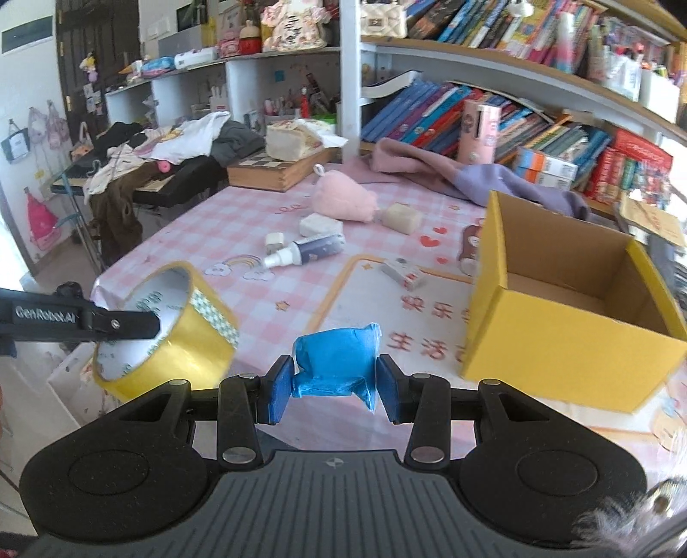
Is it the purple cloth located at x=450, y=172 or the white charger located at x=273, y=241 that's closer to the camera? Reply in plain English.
Out of the purple cloth located at x=450, y=172 and the white charger located at x=273, y=241, closest to the camera is the white charger.
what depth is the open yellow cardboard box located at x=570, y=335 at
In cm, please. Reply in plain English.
Along the camera's viewing axis, the open yellow cardboard box located at x=570, y=335 is 21.3 centimetres out.
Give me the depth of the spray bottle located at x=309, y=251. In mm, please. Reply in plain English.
Looking through the camera, the spray bottle located at x=309, y=251 is about 427 millimetres away.
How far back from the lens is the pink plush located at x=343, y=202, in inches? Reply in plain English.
The pink plush located at x=343, y=202 lies at roughly 19.0 inches from the camera.
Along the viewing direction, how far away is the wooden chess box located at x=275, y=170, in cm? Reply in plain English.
The wooden chess box located at x=275, y=170 lies at roughly 61.5 centimetres from the camera.
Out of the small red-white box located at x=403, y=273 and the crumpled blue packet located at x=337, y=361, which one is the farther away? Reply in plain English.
Comparing the crumpled blue packet located at x=337, y=361 and the small red-white box located at x=403, y=273, the more distant object is the small red-white box.
